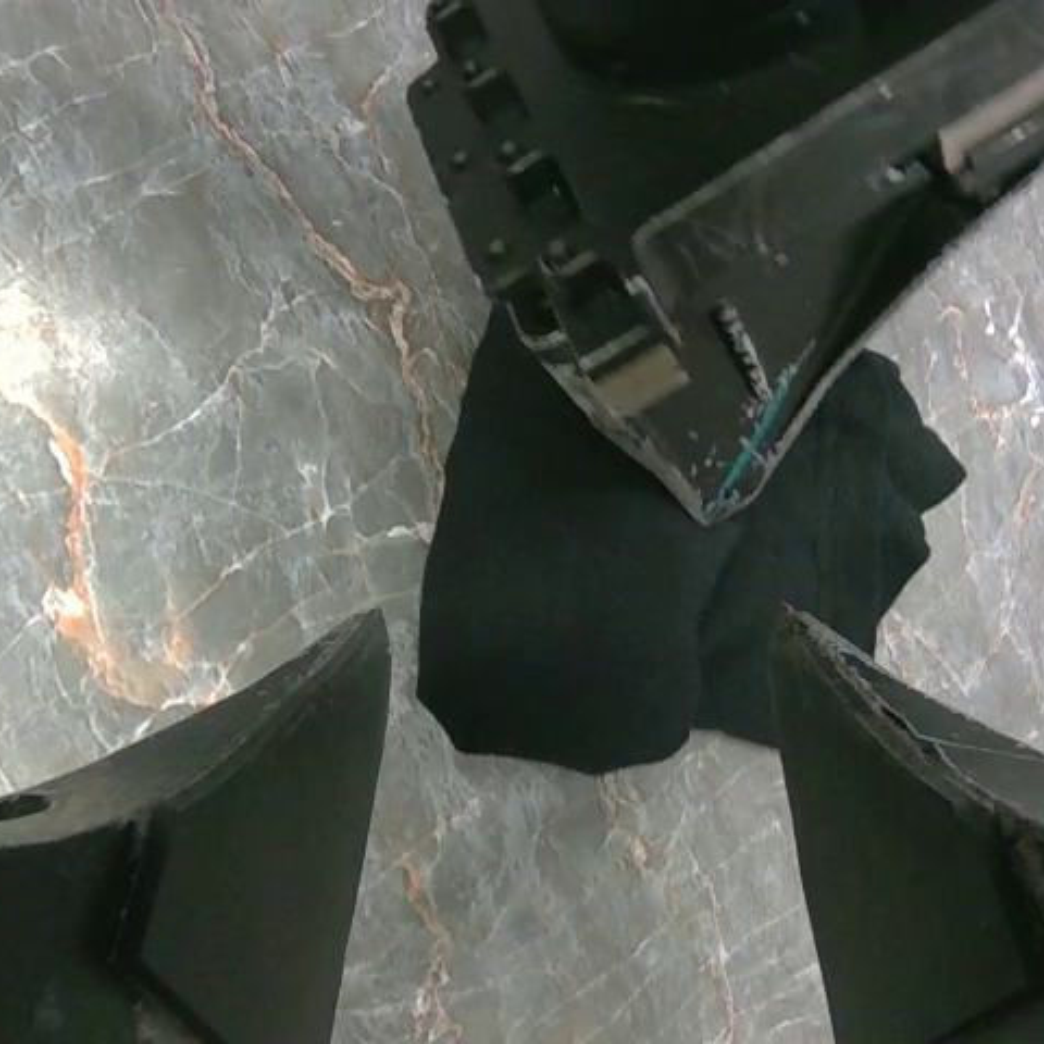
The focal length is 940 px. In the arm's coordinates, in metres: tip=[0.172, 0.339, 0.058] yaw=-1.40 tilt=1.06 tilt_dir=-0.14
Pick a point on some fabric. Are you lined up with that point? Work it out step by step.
Fabric: pixel (597, 603)
Where the gripper would land if lowered vertically: (499, 628)
Gap right in the image ≈ 0.018 m
Gap up in the image ≈ 0.005 m
Image right, in the arm's axes = (cos(yaw), sin(yaw)) = (cos(-1.40), sin(-1.40)) = (0.170, -0.985)
Image up, in the arm's axes = (-sin(yaw), cos(yaw)) = (0.985, 0.170)
Move = gap right × image right + gap up × image up = 0.018 × (0.170, -0.985) + 0.005 × (0.985, 0.170) = (0.008, -0.017) m
Goal = tip + move = (0.172, 0.339) + (0.008, -0.017) = (0.180, 0.322) m
Length of the move = √(0.008² + (-0.017)²) = 0.019 m
Lined up (within 0.02 m)? 0.019 < 0.02, so yes
